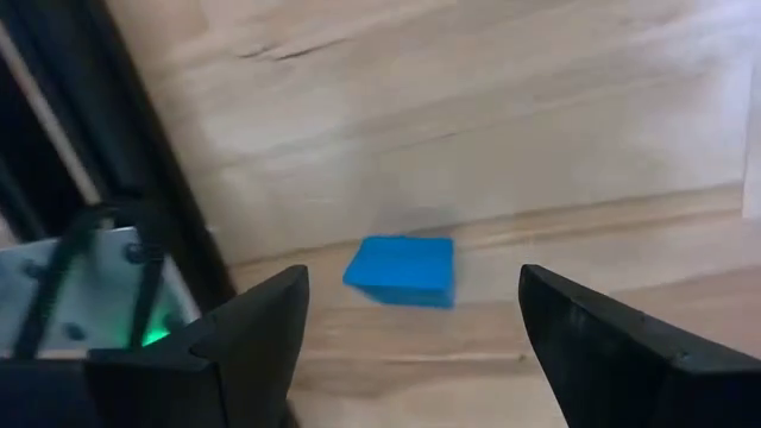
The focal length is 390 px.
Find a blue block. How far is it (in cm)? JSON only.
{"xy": [403, 270], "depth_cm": 11.2}
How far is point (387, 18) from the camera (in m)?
0.10
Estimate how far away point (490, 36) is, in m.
0.10
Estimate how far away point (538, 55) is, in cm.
9.7
